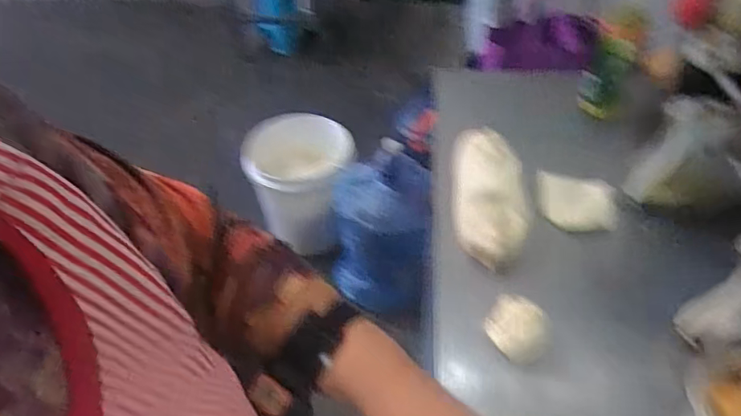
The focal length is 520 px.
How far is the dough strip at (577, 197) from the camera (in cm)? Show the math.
Edge pixels: (537, 198), (618, 210)
Actual size: about 11.9 cm
Size in the image = sqrt((618 - 537)^2 + (210 - 198)^2) = 82 px
Distance = focal length * actual size / size in the image = 520 * 11.9 / 82 = 75.5 cm
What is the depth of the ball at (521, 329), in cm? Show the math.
Edge pixels: (516, 294), (516, 363)
Actual size: about 8.0 cm
Size in the image = 363 - 294 = 69 px
Distance = focal length * actual size / size in the image = 520 * 8.0 / 69 = 60.3 cm
